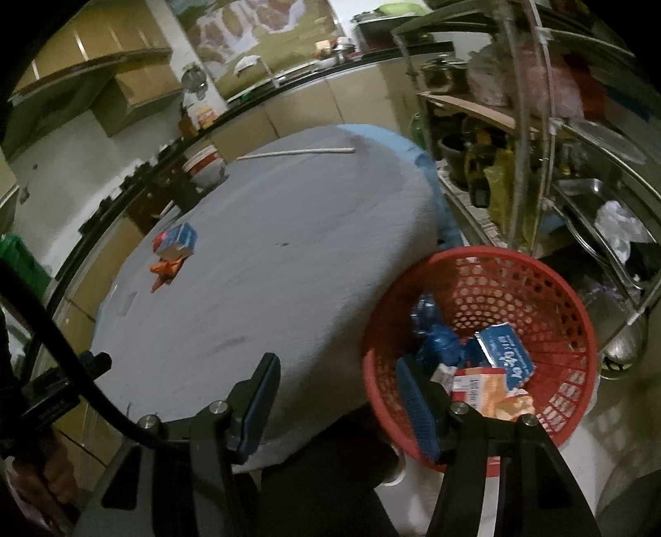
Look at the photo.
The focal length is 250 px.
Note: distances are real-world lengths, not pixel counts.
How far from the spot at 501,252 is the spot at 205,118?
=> 2347 millimetres.
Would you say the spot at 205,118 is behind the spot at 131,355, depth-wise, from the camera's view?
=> Yes.
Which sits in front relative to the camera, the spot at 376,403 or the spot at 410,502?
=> The spot at 376,403.
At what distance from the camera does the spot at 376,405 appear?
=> 195 millimetres.
